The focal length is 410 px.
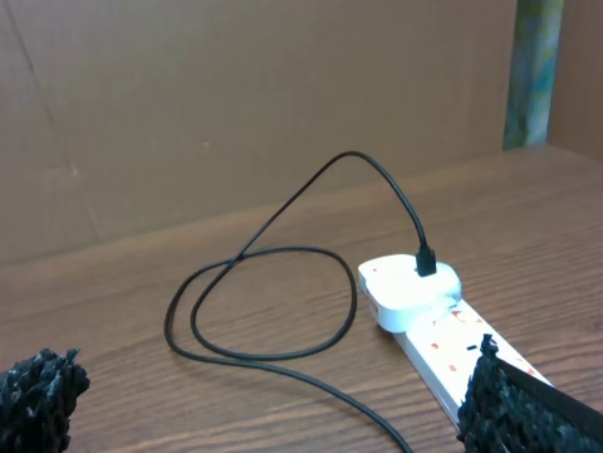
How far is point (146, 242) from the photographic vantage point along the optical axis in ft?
1.908

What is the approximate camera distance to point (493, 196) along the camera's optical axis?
554 millimetres

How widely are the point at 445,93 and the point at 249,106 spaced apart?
0.297 metres

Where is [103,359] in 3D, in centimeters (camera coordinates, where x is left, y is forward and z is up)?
(18.7, 37.2, -12.5)

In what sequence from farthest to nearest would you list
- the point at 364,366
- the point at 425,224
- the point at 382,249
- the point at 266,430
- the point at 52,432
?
1. the point at 425,224
2. the point at 382,249
3. the point at 364,366
4. the point at 266,430
5. the point at 52,432

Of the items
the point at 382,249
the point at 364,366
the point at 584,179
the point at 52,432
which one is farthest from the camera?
the point at 584,179

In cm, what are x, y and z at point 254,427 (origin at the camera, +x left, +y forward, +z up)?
(3.4, 29.0, -14.4)

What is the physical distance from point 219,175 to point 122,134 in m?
0.147

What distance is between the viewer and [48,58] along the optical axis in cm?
49.5

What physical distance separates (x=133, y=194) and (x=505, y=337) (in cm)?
50.2

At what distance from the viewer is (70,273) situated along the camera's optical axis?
1.732ft

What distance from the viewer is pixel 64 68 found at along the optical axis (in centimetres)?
50.3

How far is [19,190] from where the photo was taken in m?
0.551

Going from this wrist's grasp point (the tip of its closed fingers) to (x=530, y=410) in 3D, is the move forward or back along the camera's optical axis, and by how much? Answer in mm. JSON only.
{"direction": "back", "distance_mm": 18}

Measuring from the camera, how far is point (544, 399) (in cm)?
7.4

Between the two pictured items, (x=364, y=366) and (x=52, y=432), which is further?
(x=364, y=366)

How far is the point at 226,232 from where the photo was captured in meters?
0.569

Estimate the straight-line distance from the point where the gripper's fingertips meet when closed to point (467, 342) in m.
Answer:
0.249

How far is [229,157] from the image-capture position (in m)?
0.597

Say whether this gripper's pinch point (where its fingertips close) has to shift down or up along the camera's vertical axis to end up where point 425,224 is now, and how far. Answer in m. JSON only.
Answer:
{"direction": "up", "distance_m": 0.037}

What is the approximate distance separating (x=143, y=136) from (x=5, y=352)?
1.031ft

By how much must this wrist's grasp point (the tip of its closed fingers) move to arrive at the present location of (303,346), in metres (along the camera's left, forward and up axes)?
(-0.008, 0.260, -0.070)

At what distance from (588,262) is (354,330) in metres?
0.238

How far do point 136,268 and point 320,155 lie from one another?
12.32 inches

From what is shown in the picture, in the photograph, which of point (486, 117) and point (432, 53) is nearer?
point (432, 53)

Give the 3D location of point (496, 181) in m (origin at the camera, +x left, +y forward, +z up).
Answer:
(-0.274, 0.592, 0.063)

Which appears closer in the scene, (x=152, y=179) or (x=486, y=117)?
(x=152, y=179)
